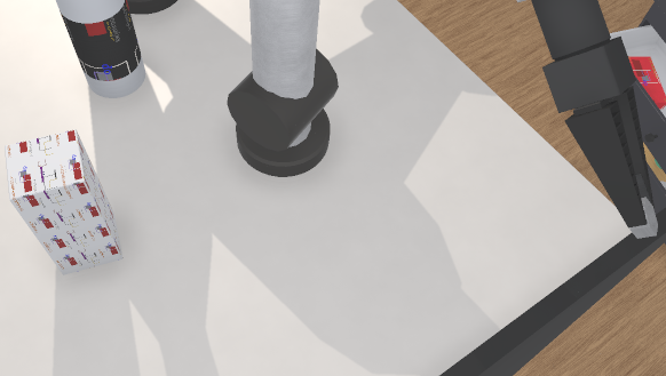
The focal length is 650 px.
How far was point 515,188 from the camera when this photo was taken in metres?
0.917

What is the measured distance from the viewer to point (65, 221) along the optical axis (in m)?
0.704

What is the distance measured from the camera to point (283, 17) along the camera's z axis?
26.45 inches

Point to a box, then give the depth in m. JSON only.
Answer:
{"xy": [63, 201], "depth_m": 0.672}

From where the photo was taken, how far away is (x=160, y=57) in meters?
0.996

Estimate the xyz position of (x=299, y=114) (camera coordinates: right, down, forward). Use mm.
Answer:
(-42, -91, 802)

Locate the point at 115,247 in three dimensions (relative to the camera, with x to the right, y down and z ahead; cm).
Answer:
(-26.9, 7.3, 78.9)

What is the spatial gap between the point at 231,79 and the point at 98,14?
9.16 inches

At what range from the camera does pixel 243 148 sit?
34.74 inches

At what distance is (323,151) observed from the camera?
900 mm

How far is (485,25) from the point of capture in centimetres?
234.0

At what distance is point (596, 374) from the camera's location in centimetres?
172.2
